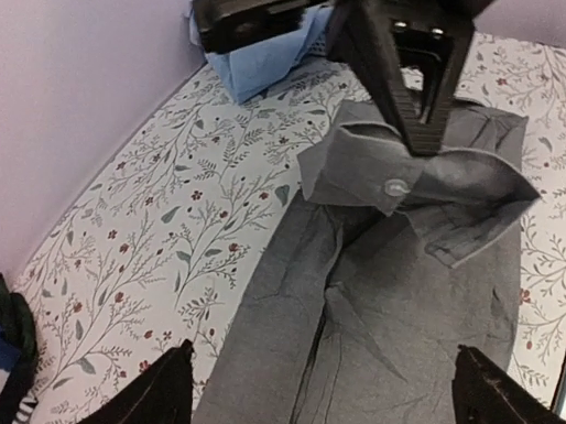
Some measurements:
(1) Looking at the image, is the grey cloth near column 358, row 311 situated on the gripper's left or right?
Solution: Confirmed: right.
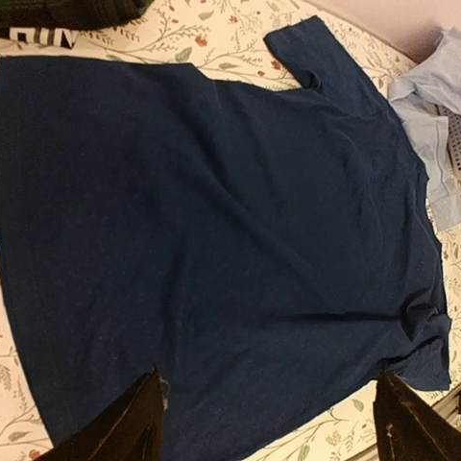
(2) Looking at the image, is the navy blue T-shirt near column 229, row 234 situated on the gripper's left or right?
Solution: Confirmed: left.
